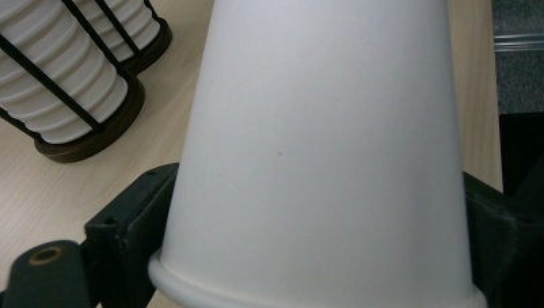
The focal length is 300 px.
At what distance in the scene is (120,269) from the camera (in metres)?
0.065

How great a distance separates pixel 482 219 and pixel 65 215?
0.254 m

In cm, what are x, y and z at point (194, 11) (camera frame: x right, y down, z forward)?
(-9.4, -17.3, 35.9)

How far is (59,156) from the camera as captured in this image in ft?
0.810

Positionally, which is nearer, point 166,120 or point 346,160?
point 346,160

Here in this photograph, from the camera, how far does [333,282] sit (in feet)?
0.171

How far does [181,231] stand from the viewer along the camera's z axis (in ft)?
0.214

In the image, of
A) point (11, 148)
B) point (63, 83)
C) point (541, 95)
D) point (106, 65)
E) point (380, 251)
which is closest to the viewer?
point (380, 251)

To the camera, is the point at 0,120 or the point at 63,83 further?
the point at 0,120

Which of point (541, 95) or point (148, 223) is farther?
point (541, 95)

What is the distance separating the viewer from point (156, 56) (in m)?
0.313

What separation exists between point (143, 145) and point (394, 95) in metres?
0.222

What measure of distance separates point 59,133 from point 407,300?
275 mm

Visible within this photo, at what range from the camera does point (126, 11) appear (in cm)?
28.5

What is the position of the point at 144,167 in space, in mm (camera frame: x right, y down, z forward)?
(-96, 10, 223)

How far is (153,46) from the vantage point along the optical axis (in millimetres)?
310

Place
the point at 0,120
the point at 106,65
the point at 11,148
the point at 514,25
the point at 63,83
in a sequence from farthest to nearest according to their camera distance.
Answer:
1. the point at 514,25
2. the point at 0,120
3. the point at 11,148
4. the point at 106,65
5. the point at 63,83

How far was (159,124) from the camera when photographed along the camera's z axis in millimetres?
249

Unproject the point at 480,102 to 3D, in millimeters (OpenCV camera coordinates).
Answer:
(124, -31, 172)

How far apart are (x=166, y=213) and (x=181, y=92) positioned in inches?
8.20

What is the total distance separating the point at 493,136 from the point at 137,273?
0.179 metres

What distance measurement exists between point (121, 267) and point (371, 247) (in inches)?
2.08

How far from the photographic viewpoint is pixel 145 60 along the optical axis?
12.07 inches
